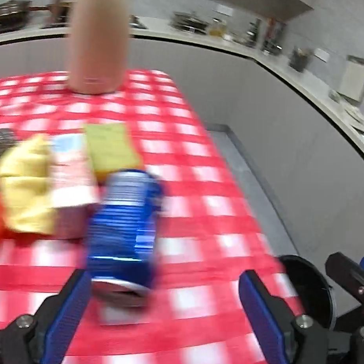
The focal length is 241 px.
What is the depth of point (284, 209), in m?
1.516
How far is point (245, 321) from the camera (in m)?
0.204
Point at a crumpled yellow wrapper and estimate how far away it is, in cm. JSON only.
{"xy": [27, 186], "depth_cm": 21.8}
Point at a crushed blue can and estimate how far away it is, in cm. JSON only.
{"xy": [122, 225], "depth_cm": 18.0}
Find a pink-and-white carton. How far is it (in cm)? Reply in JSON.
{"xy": [71, 177], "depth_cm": 21.4}
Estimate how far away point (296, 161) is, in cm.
134.5
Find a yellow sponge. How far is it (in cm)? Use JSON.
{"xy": [110, 148], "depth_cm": 29.2}
